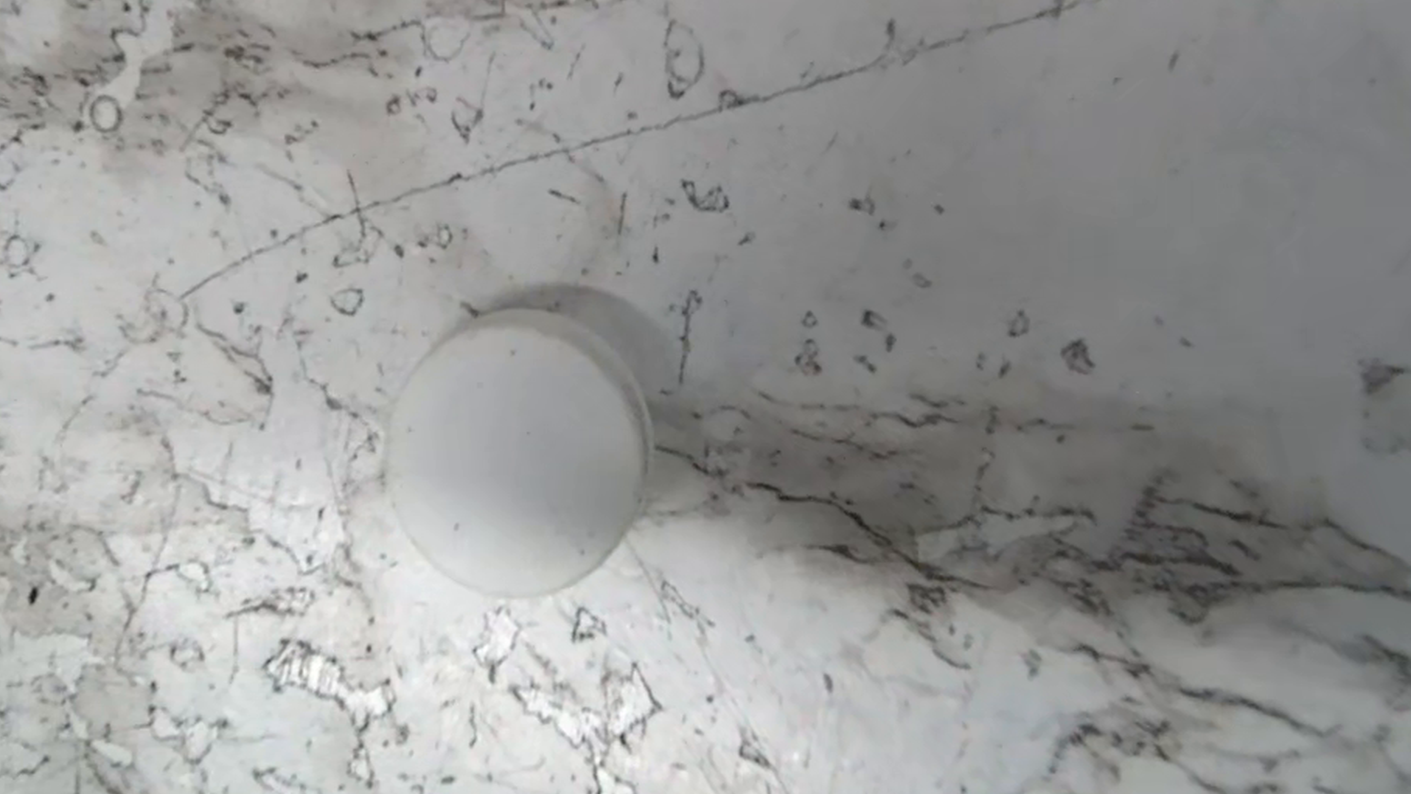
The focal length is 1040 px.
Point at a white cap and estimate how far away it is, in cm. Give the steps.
Position in the image: (521, 424)
Edge pixels: (440, 568), (597, 338)
Span in pixels = √((597 − 440)² + (568 − 338)²) = 278 px
Physical span ≈ 3.8 cm
Distance = focal length × physical span ÷ span in pixels = 1040 × 3.8 ÷ 278 = 14.2 cm
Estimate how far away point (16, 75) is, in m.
0.167
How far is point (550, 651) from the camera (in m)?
0.166
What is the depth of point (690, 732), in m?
0.164
